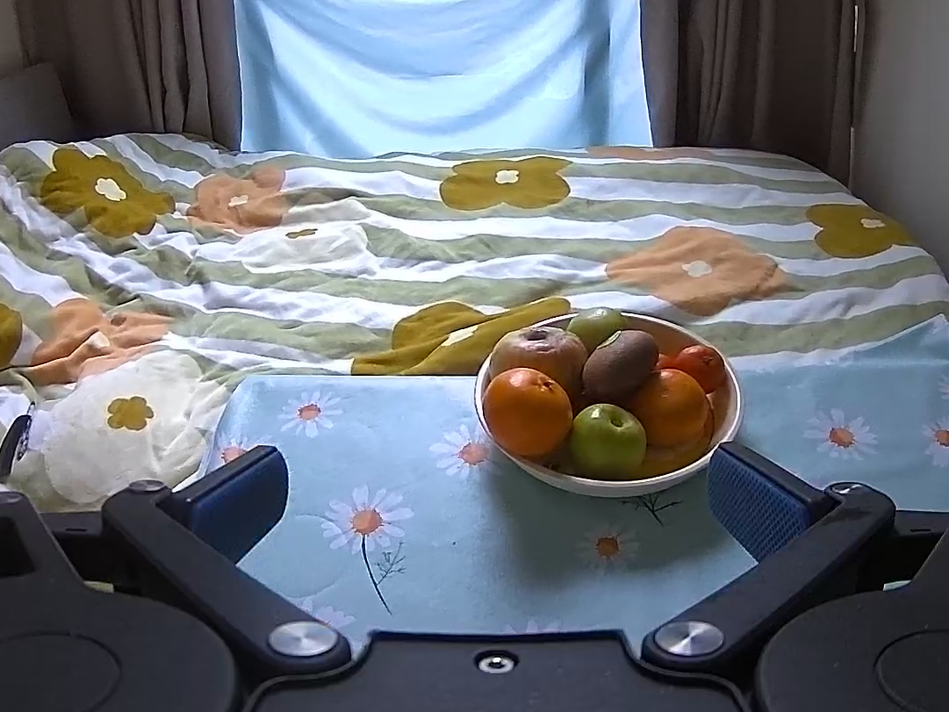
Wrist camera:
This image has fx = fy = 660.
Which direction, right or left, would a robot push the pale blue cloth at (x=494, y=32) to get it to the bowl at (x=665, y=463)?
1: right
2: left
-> 1
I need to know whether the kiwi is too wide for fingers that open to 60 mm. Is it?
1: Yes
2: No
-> 2
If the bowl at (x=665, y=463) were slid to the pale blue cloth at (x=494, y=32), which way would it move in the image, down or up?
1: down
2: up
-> 2
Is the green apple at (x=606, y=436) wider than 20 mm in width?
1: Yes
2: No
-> 1
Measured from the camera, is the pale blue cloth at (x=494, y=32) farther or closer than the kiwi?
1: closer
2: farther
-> 2
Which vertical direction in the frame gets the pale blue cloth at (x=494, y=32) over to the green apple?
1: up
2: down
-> 2
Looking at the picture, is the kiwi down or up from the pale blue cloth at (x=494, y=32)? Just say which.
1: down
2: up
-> 1
